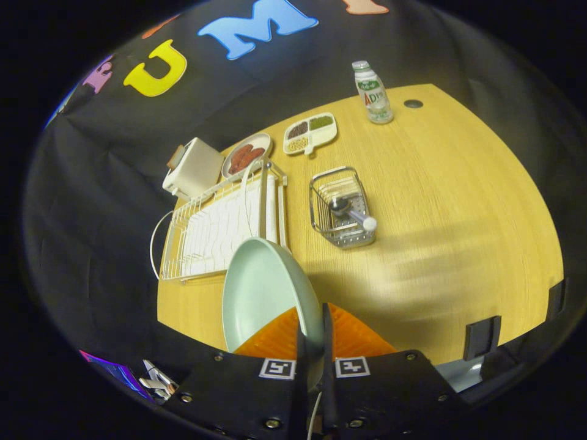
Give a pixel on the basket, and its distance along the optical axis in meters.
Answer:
[356, 238], 0.297 meters

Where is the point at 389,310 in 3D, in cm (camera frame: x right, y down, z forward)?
(13.4, 14.9, 23.4)

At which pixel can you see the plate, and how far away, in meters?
(263,293), 0.214 meters

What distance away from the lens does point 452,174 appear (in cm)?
26.7

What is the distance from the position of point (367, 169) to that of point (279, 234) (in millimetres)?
228

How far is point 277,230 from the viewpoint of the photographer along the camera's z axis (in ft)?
1.271

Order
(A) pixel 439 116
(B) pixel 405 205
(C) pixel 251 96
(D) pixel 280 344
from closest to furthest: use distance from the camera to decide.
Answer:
1. (D) pixel 280 344
2. (B) pixel 405 205
3. (A) pixel 439 116
4. (C) pixel 251 96

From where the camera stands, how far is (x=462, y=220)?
23.0 cm

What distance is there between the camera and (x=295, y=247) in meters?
0.372

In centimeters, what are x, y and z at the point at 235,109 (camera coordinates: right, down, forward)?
(-25.1, -51.5, 67.3)

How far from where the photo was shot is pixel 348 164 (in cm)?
39.8

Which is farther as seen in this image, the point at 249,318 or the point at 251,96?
the point at 251,96

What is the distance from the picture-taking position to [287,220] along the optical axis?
0.410 metres

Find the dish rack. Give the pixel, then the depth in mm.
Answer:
(223, 229), 499 mm

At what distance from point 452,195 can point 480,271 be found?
0.152 m

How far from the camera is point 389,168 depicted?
0.342 metres

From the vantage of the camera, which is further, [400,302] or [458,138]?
[458,138]

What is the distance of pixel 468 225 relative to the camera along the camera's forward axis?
0.222 meters

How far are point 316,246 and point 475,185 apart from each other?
1.048 feet

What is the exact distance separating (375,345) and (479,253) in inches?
10.21
